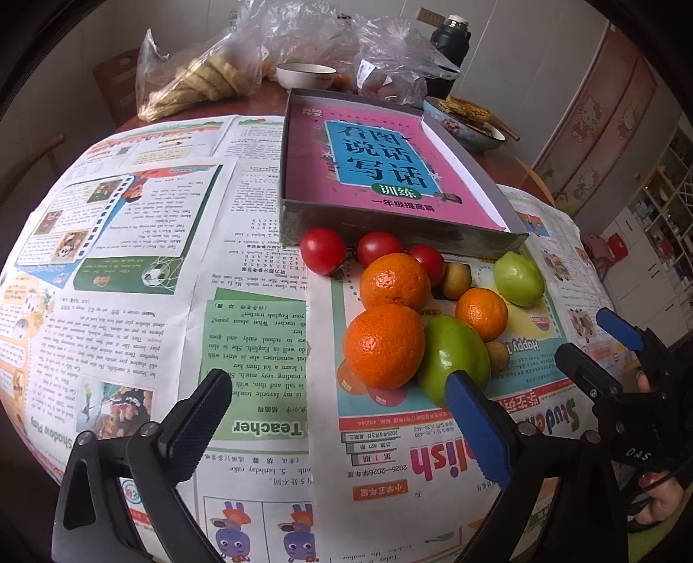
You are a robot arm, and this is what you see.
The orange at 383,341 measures 1.6 inches across.
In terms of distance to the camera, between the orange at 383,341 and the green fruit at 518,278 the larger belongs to the green fruit.
